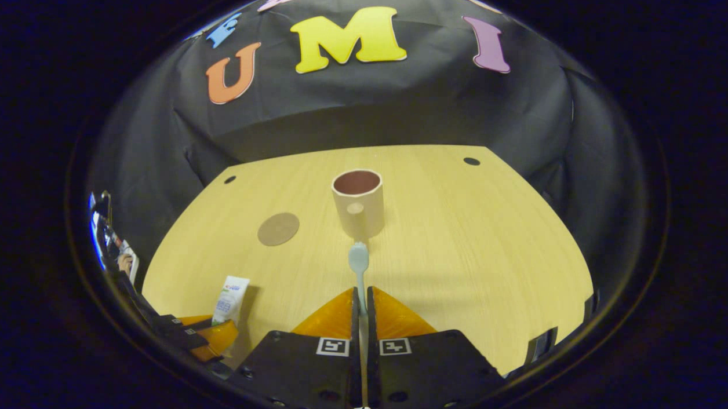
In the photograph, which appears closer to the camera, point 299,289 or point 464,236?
point 299,289

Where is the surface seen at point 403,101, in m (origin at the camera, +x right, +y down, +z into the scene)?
(0.117, -0.358, 0.492)

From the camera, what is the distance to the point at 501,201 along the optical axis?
13.57 inches

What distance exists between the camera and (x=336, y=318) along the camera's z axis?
93 mm

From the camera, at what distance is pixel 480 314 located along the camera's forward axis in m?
0.174

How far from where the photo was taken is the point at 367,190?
32.1cm

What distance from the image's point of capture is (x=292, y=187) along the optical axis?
464 millimetres

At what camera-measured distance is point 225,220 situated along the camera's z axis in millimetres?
387

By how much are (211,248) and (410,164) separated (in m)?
0.547

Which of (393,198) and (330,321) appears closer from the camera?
(330,321)

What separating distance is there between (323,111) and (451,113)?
0.404m

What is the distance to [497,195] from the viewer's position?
36.2cm

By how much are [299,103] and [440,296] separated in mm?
653

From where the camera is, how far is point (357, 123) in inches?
21.99

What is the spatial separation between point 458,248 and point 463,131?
19.88 inches

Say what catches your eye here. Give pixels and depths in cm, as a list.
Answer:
- cup (357, 202): 25.2 cm
- toothbrush (359, 266): 13.0 cm

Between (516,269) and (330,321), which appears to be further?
(516,269)

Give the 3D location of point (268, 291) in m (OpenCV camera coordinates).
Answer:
(-0.146, 0.147, 0.235)
